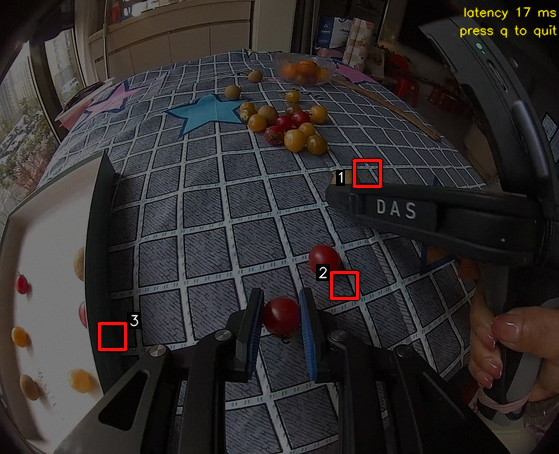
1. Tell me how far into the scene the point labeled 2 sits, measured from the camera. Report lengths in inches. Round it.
6
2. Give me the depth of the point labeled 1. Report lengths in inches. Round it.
8
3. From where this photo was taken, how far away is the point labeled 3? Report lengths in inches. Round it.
4
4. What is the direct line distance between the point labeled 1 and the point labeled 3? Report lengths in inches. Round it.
11
